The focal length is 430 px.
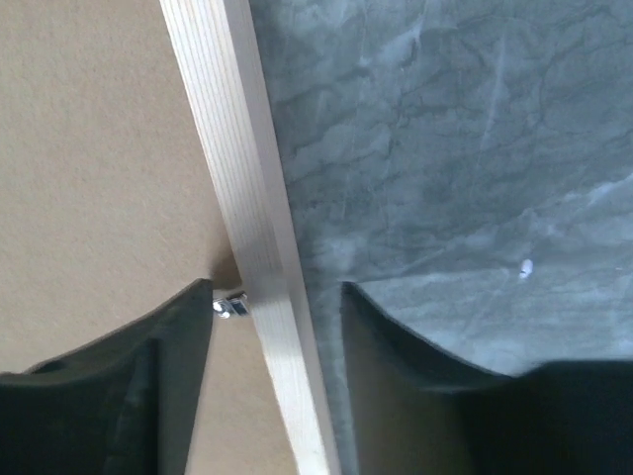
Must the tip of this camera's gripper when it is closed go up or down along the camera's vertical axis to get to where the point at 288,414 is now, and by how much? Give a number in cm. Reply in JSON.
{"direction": "down", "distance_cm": 5.9}

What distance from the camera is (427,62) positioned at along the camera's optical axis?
11.4cm

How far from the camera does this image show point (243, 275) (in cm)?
14.7

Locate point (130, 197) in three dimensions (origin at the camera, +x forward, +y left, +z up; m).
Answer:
(0.146, 0.065, 0.014)

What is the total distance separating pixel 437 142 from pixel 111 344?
10.0 centimetres

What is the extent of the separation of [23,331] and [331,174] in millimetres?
173

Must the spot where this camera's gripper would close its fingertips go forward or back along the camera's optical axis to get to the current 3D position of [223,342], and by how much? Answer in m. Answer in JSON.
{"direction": "forward", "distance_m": 0.030}

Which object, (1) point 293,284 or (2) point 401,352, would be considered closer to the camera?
(2) point 401,352

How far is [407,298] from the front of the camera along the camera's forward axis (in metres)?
0.16

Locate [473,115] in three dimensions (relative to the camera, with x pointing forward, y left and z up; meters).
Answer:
(0.120, -0.043, 0.034)

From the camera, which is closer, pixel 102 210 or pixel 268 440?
pixel 102 210

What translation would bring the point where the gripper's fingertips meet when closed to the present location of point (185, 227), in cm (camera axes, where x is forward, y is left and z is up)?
(0.1, 3.2, 2.2)

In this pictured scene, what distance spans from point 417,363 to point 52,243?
15.1 cm

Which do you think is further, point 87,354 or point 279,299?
point 279,299

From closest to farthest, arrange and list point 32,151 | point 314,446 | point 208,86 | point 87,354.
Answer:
point 87,354 → point 208,86 → point 32,151 → point 314,446

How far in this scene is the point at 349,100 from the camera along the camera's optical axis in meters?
0.12

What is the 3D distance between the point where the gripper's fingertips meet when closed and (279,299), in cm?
0.4

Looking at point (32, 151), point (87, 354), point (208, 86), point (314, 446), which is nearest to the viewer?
point (87, 354)

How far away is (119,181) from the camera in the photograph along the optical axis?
143 mm

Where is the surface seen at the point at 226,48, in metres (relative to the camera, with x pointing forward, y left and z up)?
(0.108, 0.023, 0.048)

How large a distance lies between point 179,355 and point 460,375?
0.208 feet

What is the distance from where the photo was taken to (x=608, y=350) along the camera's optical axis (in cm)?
16.3

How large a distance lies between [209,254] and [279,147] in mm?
49

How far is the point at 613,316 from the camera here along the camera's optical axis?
0.15 metres

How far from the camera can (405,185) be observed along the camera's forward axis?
135mm

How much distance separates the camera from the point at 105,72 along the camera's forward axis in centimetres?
12.3

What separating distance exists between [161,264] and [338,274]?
6.7 cm
